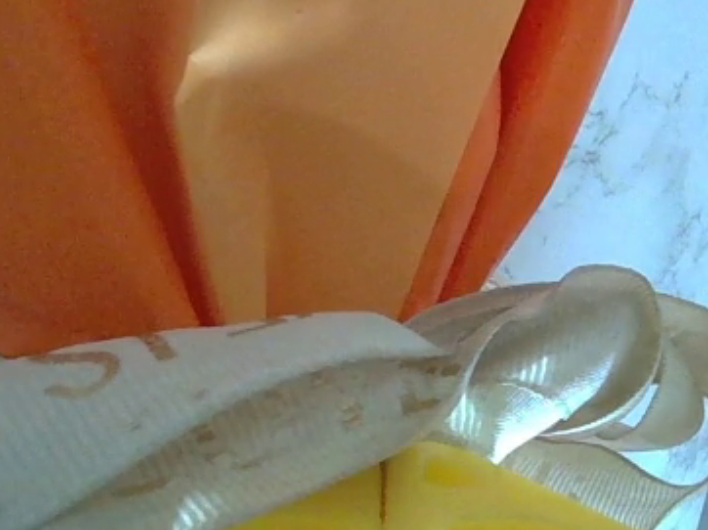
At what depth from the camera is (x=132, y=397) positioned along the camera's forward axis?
6.3 centimetres

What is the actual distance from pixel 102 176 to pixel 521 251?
0.188 meters

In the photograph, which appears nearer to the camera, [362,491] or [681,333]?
[362,491]

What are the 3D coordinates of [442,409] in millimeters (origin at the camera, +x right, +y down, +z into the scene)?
(9, 15, 78)

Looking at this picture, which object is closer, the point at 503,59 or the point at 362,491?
the point at 362,491

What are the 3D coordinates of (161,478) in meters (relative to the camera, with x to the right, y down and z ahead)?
(-0.016, 0.018, 0.064)

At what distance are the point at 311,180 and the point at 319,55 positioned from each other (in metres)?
0.015

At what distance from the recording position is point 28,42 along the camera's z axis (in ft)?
0.242

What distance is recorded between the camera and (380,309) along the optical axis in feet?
0.329

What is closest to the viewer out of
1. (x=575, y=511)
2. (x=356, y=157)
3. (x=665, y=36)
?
(x=575, y=511)

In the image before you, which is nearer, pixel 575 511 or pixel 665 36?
pixel 575 511

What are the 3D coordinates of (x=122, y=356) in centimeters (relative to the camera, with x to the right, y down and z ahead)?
(-2.0, 0.8, 6.6)

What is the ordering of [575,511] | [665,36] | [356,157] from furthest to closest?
[665,36] > [356,157] > [575,511]

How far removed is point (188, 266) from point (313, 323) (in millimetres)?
22

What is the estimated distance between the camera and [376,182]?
9.6 centimetres

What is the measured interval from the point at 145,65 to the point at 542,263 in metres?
0.205

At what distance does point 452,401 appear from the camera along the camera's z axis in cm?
7.8

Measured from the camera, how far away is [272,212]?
91 mm

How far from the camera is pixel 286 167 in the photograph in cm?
9.1

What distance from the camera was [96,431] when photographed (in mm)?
61

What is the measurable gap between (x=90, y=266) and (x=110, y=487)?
0.030 metres

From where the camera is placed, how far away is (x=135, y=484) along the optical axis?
63 mm

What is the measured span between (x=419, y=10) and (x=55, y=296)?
0.054 metres
